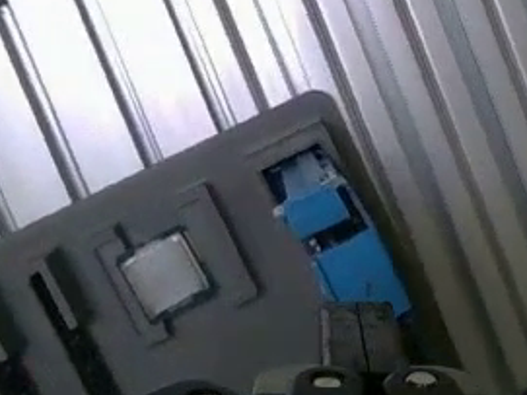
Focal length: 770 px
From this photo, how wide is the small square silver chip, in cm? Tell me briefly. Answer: My estimate is 3.4 centimetres.
